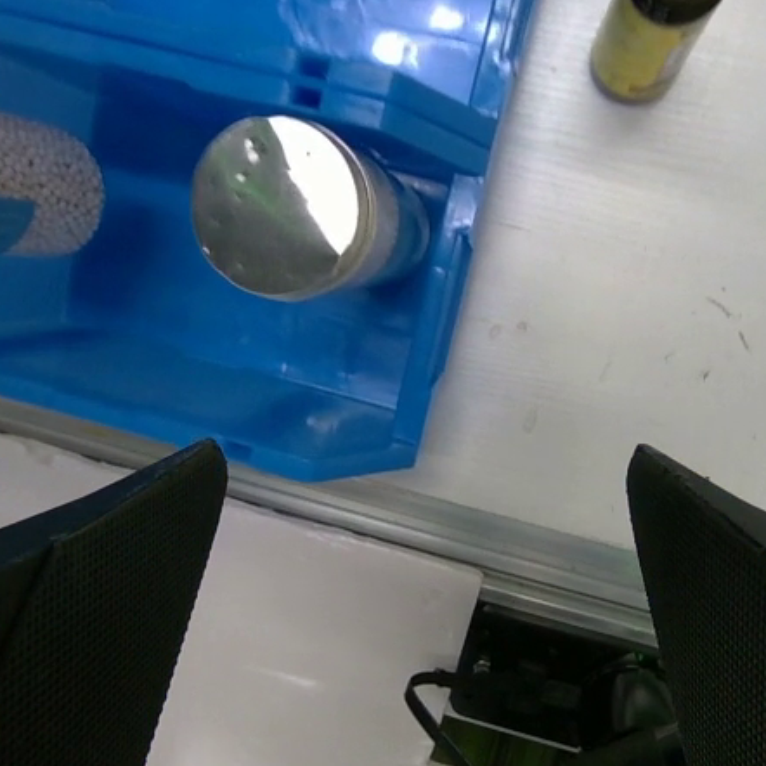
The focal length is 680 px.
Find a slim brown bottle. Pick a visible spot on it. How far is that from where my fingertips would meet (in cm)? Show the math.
Where the fingertips would meet: at (424, 460), depth ≈ 14.9 cm
Slim brown bottle: at (652, 38), depth ≈ 25.7 cm
Forward = object depth - fingertip depth = 25.7 - 14.9 = 10.8 cm
Right of the fingertips ≈ 8.3 cm
Down from the fingertips ≈ -14.9 cm
Distance = √(forward² + right² + down²) = √(10.8² + 8.3² + (-14.9)²) = 20.2 cm
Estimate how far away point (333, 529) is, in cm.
39.4
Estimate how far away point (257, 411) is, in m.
0.319
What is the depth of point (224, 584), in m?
0.404
